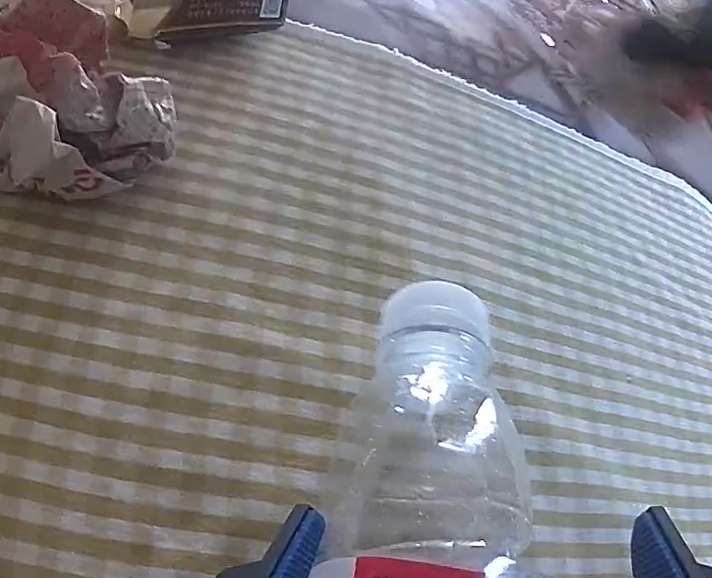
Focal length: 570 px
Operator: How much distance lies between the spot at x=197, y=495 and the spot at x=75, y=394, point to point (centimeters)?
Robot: Roughly 4.2 centimeters
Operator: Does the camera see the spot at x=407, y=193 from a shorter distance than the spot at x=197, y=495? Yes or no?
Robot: No
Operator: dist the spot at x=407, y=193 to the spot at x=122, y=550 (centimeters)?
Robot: Roughly 15.8 centimeters
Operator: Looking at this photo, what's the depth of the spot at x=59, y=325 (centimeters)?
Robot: Roughly 14.2 centimeters
